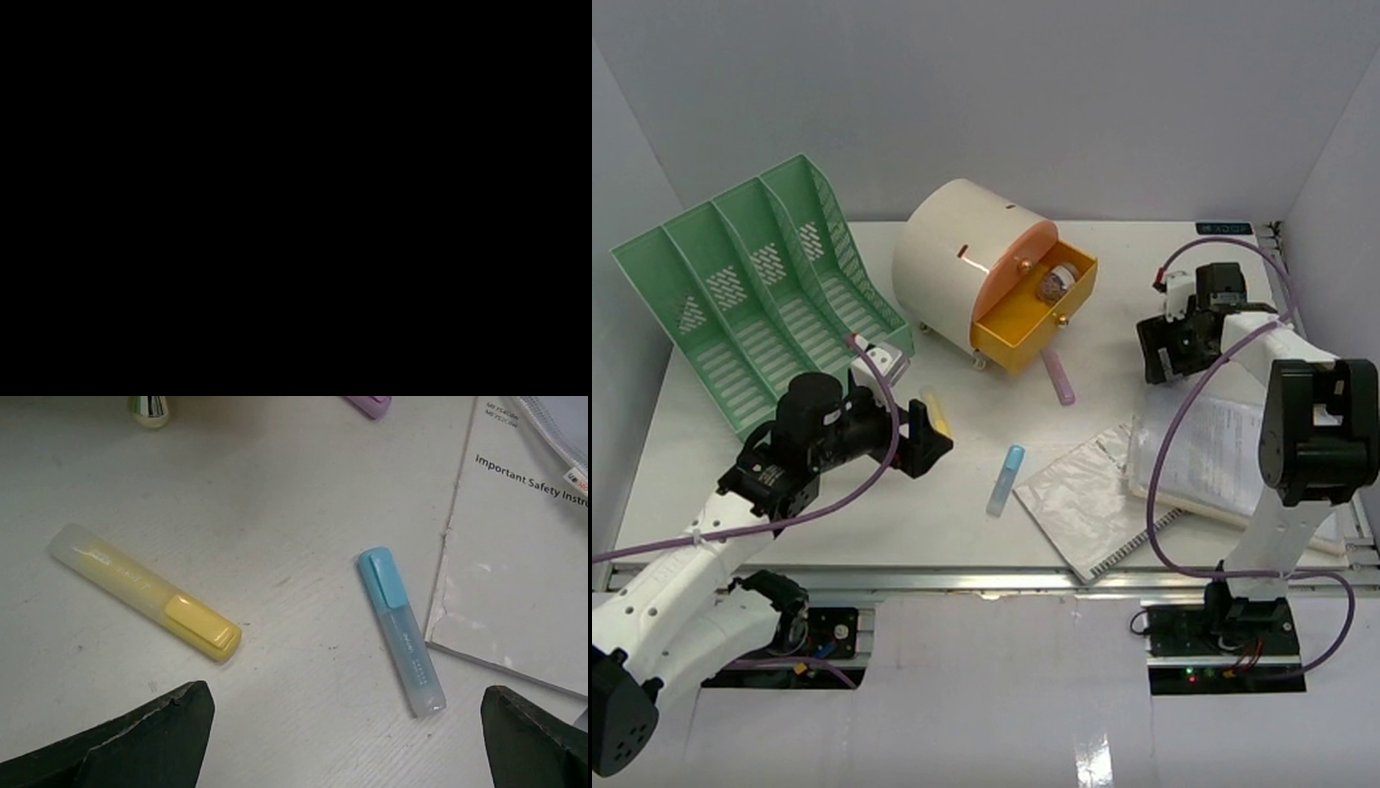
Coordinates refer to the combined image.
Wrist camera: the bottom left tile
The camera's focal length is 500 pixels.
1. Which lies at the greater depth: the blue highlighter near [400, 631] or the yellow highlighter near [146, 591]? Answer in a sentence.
Between the yellow highlighter near [146, 591] and the blue highlighter near [400, 631], the one that lies farther from the camera is the blue highlighter.
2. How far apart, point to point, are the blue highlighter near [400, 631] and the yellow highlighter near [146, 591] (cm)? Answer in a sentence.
The estimated distance from the yellow highlighter near [146, 591] to the blue highlighter near [400, 631] is 15.7 cm.
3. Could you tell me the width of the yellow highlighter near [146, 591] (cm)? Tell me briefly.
The yellow highlighter near [146, 591] is roughly 2.5 cm across.
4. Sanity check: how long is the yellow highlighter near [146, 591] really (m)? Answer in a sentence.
The estimated length of the yellow highlighter near [146, 591] is 0.122 m.
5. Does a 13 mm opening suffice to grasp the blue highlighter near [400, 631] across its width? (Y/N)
N
